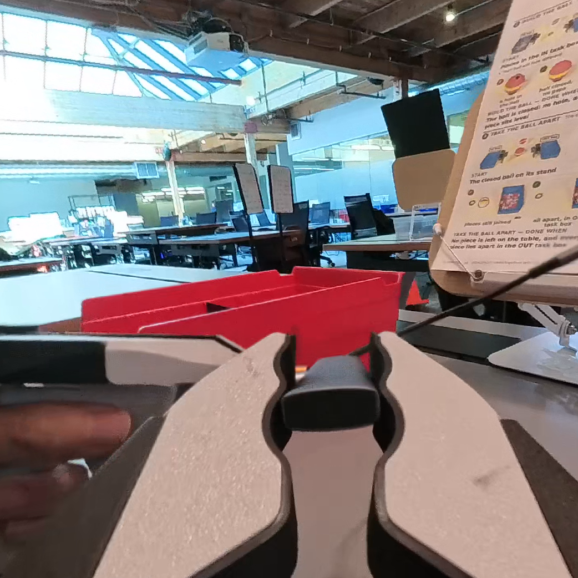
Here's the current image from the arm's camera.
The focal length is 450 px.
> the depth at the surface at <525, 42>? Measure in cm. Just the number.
47.4
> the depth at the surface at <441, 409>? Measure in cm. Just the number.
9.0
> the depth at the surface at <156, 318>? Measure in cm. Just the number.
54.2
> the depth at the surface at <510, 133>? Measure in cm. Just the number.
44.4
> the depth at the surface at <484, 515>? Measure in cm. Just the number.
6.5
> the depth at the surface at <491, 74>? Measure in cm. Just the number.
49.0
